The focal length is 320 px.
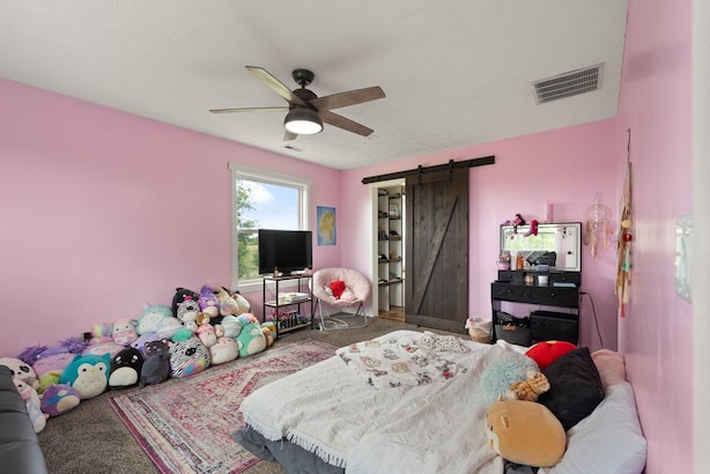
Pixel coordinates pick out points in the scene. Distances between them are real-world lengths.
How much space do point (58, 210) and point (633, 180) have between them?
4227 mm

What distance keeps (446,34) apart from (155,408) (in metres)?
3.41

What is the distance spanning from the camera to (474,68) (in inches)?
94.0

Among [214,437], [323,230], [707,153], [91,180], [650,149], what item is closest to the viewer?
[707,153]

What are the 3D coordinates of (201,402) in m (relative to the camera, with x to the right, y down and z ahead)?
(-1.22, 1.32, 2.56)

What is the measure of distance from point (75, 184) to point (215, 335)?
1.95 metres

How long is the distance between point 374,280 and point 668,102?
485 centimetres

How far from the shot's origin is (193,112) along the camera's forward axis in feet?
10.7

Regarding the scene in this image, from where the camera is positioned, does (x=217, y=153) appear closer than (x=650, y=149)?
No

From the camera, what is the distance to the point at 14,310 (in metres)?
2.71

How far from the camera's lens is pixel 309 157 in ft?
16.2

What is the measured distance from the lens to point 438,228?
4.63m

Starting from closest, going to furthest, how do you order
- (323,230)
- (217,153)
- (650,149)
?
1. (650,149)
2. (217,153)
3. (323,230)

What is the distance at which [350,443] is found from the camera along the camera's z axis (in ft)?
4.76

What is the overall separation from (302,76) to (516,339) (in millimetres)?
3419

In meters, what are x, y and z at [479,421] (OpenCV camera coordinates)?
(0.61, 0.90, 1.54)

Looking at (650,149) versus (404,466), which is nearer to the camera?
(650,149)

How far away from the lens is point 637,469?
0.99 meters

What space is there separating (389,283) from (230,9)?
4905 mm

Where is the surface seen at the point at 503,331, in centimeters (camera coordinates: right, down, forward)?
(170, 107, 358)

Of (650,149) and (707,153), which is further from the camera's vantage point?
(650,149)

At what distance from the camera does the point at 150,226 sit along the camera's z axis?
3.47 m

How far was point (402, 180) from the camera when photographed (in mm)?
5083
